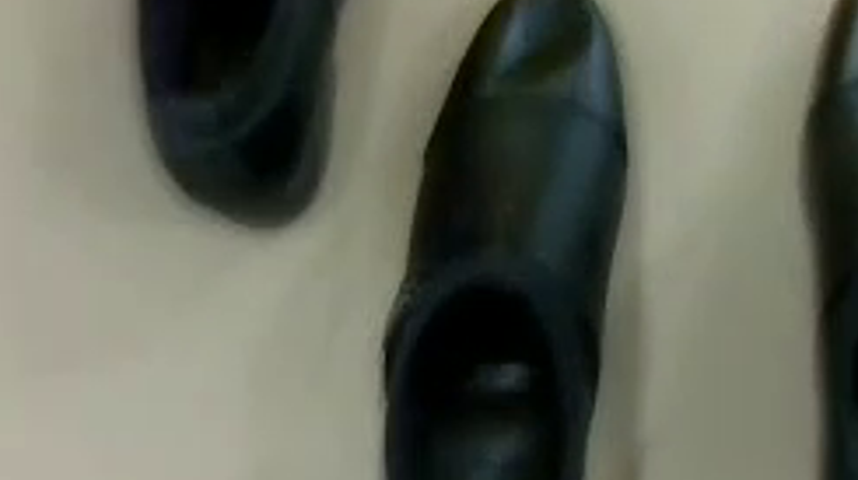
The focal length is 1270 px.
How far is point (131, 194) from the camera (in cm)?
56.5
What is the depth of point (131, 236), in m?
0.559
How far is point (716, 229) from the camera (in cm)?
53.2
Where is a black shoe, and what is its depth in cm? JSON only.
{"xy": [502, 306], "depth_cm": 46.8}
